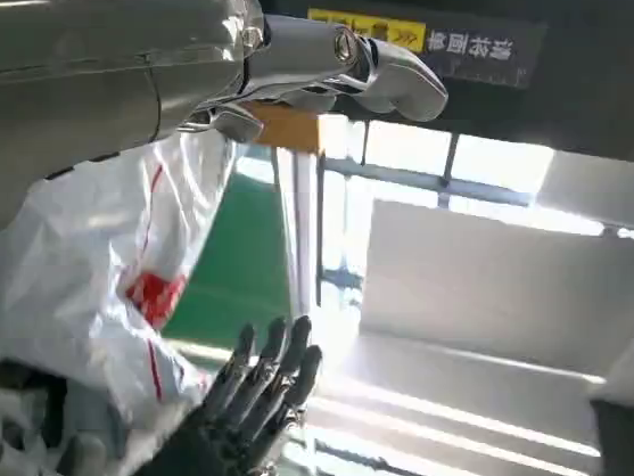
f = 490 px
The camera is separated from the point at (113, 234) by 11.5 inches.
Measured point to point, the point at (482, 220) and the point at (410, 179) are 22.9 inches apart.
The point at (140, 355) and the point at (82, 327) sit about 1.8 inches from each other.
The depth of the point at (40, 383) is 12.3 inches.
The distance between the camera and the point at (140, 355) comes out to 12.2 inches.
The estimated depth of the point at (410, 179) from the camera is 135.7 inches.
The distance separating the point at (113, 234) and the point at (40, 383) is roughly 4.4 inches.
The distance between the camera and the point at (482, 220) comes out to 134.5 inches.
